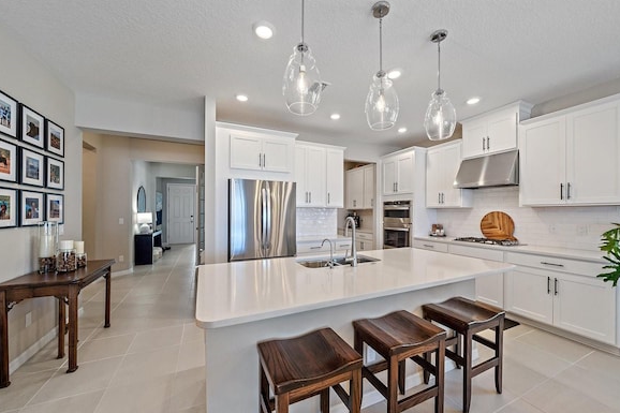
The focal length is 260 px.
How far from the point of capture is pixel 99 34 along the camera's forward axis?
84.0 inches

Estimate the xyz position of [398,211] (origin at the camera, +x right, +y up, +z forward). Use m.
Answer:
(1.62, -0.11, 4.76)

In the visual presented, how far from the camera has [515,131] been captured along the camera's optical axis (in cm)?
324

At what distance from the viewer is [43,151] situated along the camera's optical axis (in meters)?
2.55

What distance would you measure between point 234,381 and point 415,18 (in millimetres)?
2582

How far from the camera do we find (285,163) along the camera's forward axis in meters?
3.76

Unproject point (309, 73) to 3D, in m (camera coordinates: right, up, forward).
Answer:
(0.00, 0.86, 1.72)

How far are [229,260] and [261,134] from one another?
171cm

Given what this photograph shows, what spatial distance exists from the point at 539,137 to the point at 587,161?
0.53 metres

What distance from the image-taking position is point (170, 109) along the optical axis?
360 cm

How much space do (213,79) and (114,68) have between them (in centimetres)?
90

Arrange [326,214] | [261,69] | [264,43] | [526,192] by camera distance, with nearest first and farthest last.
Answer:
[264,43]
[261,69]
[526,192]
[326,214]

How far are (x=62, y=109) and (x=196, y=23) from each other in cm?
206

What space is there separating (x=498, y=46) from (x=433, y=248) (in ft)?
9.04

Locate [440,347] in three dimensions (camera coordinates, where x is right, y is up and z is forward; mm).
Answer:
(770, -832, 1509)

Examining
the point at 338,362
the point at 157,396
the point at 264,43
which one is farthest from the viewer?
the point at 264,43

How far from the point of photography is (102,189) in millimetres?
5140

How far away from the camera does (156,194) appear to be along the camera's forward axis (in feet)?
27.1

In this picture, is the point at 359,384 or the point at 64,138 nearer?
the point at 359,384

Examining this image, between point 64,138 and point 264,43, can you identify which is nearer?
point 264,43

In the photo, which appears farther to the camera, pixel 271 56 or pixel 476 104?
pixel 476 104

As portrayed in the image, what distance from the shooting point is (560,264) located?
103 inches

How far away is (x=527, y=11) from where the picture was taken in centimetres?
179
